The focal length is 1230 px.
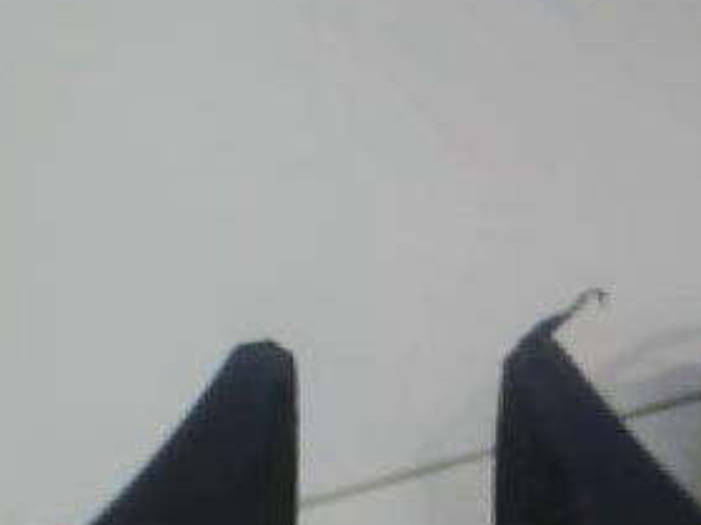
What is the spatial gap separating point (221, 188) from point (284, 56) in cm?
12.3

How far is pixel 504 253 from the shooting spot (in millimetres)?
598

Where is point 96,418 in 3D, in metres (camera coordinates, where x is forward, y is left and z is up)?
(0.505, 0.101, -0.061)

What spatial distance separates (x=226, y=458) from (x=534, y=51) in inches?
26.00

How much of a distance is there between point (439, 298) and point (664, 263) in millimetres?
119

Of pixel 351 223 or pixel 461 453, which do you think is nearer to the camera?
pixel 461 453

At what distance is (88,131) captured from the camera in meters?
0.633

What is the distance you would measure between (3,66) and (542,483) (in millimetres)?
616

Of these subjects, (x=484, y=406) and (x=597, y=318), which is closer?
(x=484, y=406)

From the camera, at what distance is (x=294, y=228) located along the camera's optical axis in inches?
23.45

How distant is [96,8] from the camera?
2.342ft

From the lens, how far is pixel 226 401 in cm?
10.6

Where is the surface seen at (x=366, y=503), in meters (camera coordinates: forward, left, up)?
(0.489, -0.006, -0.091)

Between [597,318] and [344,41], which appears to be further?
[344,41]

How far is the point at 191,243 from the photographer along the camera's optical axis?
58.1cm

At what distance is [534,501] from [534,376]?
1.3 centimetres

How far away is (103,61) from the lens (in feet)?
2.219

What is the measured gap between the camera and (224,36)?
2.318 feet

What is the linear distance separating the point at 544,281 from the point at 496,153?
3.75 inches

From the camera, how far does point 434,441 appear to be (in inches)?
20.21

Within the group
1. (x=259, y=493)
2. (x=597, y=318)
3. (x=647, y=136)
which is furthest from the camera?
(x=647, y=136)

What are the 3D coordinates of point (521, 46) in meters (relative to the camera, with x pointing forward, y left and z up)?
(0.733, -0.104, 0.130)

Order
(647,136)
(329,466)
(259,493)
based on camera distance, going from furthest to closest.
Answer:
(647,136)
(329,466)
(259,493)
